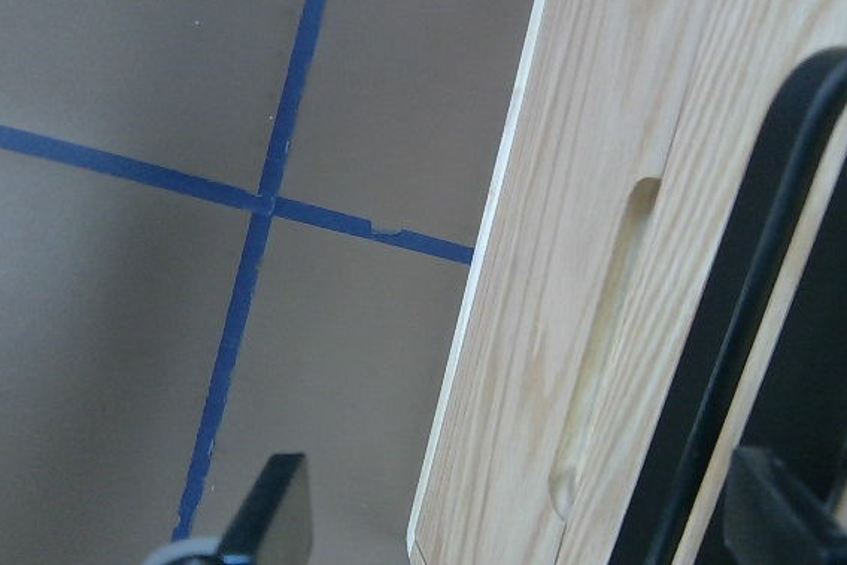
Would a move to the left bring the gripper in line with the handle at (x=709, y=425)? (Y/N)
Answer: N.
